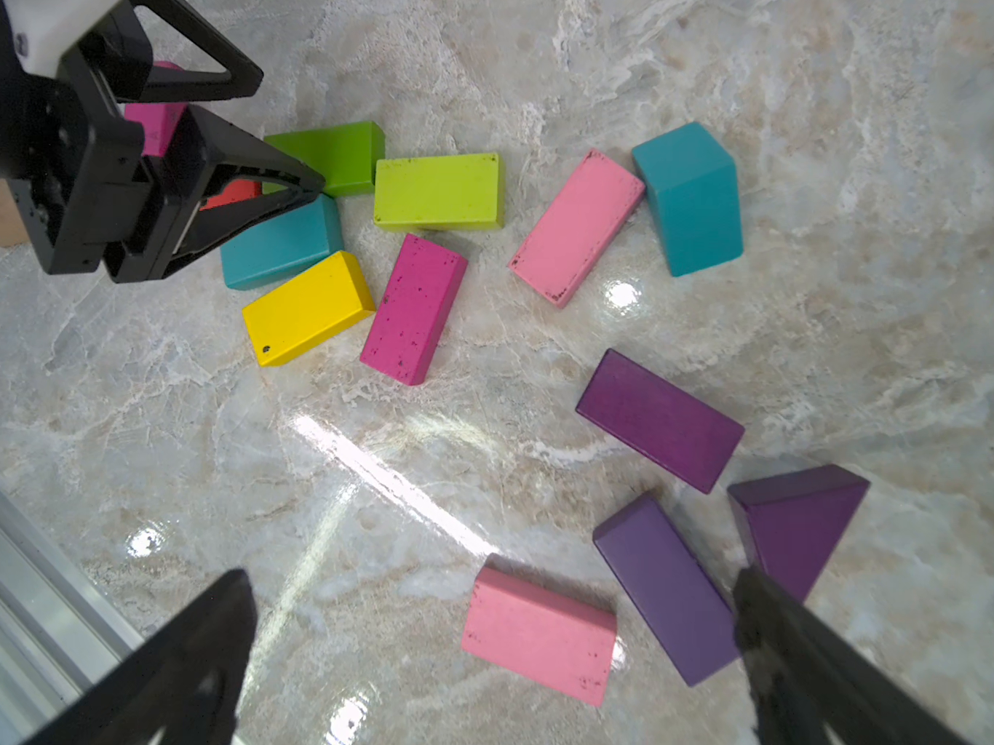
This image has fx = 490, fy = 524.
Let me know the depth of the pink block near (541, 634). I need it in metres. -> Somewhere near 0.199 metres.
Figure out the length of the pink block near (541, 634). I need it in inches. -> About 2.3 inches, I think.
